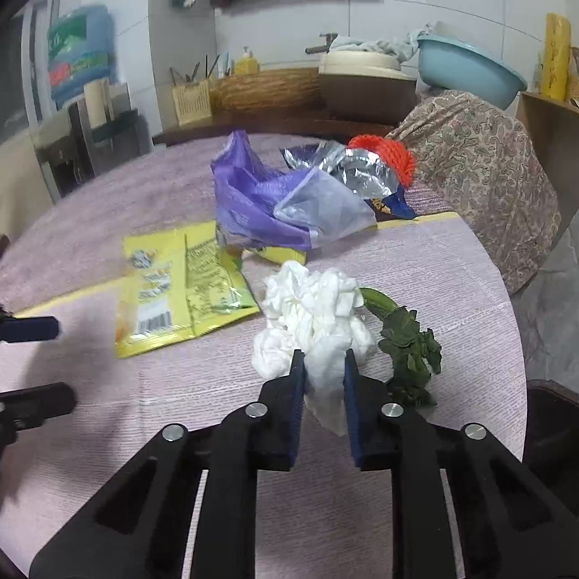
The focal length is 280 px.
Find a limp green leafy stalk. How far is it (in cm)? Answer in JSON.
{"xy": [406, 343], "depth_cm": 14.5}
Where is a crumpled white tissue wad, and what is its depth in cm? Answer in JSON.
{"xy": [314, 307], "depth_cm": 13.6}
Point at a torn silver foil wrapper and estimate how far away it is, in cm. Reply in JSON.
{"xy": [358, 172], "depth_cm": 23.0}
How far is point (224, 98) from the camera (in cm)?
65.4
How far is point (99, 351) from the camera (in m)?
0.148
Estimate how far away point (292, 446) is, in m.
0.068
